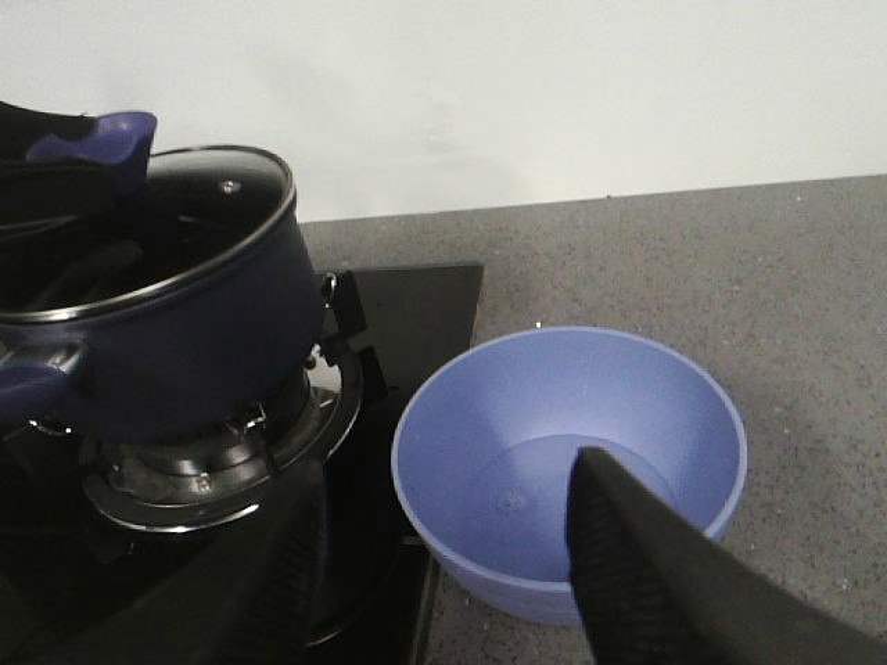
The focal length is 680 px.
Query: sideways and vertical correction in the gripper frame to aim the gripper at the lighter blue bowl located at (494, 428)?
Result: 2.7 centimeters right / 11.4 centimeters down
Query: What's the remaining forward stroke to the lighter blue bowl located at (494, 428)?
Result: 22.4 centimeters
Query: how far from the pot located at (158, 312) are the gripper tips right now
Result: 22.9 centimeters
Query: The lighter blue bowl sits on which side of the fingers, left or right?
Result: right
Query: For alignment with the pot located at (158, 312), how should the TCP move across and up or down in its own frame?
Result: 12.7 centimeters left / 3.3 centimeters down
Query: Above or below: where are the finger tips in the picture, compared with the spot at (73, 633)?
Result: above
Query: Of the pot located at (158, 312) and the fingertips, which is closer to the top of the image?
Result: the pot located at (158, 312)
